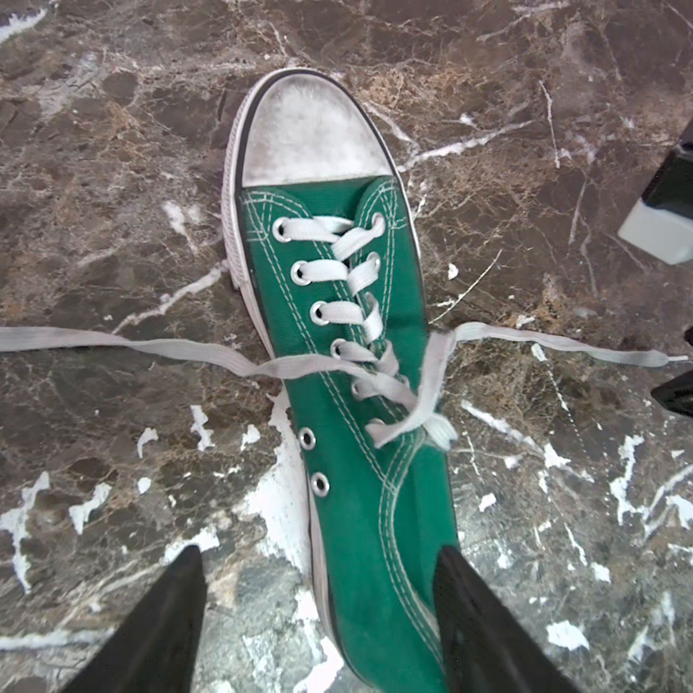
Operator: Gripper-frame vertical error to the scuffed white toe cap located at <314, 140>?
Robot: 8.7 cm up.
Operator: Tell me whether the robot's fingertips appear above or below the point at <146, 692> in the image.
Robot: Above.
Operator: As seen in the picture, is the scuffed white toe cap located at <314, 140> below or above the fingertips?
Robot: Above.
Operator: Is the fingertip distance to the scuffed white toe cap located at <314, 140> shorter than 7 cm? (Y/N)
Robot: N.
